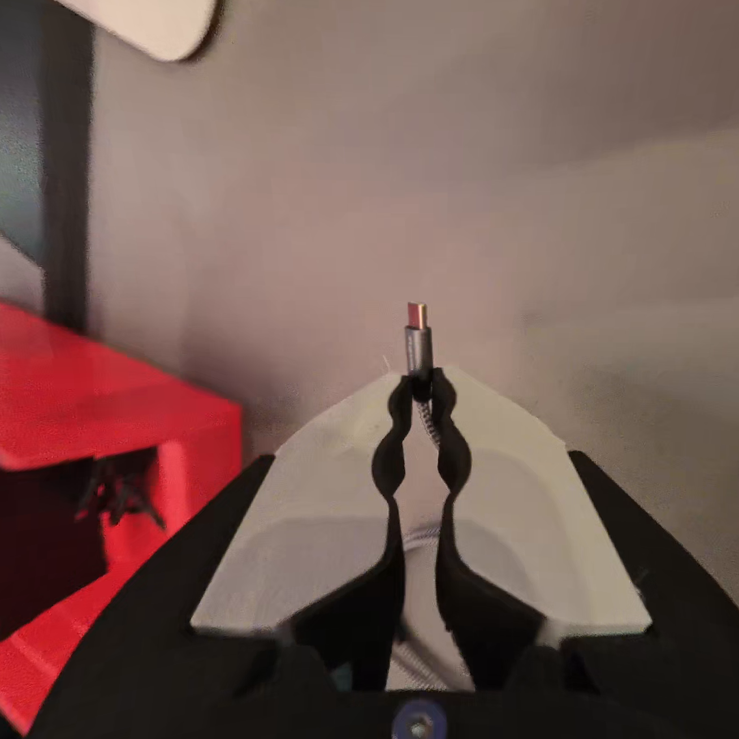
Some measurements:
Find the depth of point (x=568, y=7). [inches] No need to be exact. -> Around 5 inches
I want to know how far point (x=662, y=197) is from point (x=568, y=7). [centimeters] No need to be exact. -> Around 6 centimeters
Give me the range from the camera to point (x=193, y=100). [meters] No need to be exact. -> Around 0.23 meters
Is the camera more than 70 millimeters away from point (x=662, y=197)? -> Yes
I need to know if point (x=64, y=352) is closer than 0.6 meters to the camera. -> Yes
